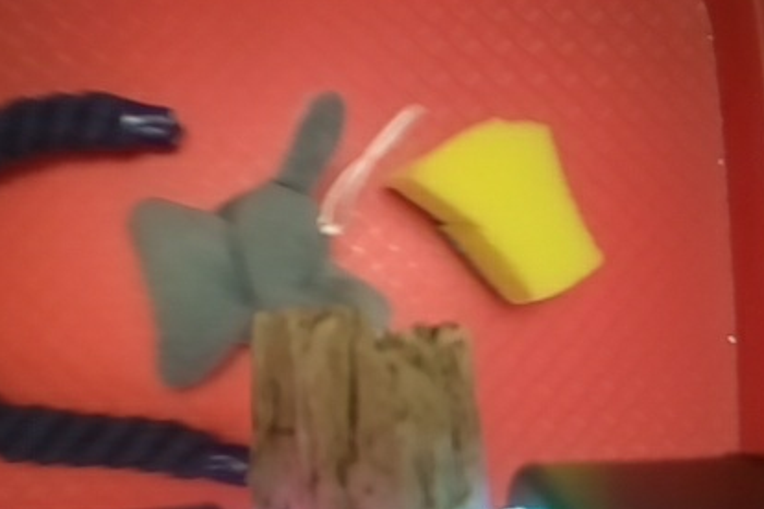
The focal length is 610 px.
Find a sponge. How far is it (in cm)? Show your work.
Position in the image: (493, 189)
Edge pixels: (456, 137), (558, 294)
Size in pixels = sqrt((558 - 456)^2 + (294 - 137)^2) = 187 px
Physical size ≈ 5.3 cm
Distance from the camera = focal length * physical size / size in pixels = 610 * 5.3 / 187 = 17.3 cm
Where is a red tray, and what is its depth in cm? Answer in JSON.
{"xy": [604, 13], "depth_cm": 20.3}
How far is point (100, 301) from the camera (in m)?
0.19
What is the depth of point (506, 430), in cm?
20.3
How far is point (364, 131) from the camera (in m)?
0.20
